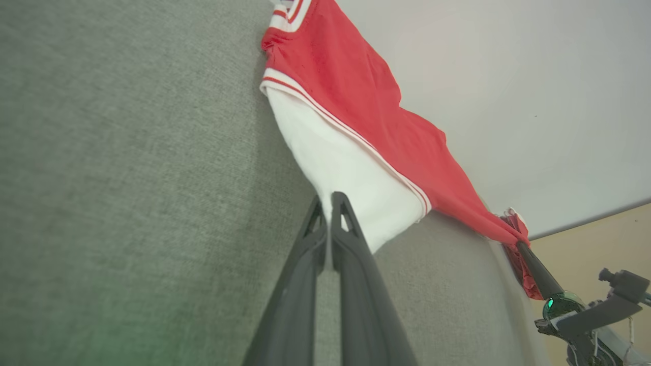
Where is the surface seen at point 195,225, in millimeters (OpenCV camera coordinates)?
(-58, 14, 107)

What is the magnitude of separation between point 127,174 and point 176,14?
12.8 cm

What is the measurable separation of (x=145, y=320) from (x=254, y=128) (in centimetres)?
11.4

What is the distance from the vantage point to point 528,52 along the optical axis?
479 millimetres

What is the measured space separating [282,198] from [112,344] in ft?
0.314

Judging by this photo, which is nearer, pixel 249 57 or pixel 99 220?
pixel 99 220

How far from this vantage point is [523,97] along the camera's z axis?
55.8cm

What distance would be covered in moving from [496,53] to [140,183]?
629 mm

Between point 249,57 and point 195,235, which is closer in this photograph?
point 195,235

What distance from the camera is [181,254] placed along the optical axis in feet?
0.324

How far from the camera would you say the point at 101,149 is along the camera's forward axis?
0.094 m

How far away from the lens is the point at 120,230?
0.088m

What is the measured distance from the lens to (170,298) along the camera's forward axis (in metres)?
0.091

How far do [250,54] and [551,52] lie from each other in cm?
62.4

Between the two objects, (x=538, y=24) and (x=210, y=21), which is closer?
(x=210, y=21)

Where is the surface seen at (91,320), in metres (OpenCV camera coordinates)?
(-0.075, 0.041, 0.074)

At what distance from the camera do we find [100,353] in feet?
0.237

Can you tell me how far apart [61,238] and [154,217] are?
28 millimetres

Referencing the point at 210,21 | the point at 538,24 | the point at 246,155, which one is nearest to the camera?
the point at 246,155

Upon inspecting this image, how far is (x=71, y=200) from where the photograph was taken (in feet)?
0.268

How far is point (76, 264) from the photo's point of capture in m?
0.076

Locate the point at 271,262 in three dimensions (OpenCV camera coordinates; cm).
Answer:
(-2.8, 3.5, 12.5)

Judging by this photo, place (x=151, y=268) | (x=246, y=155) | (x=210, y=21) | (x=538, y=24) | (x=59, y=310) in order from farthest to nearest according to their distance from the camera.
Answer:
(x=538, y=24) → (x=210, y=21) → (x=246, y=155) → (x=151, y=268) → (x=59, y=310)
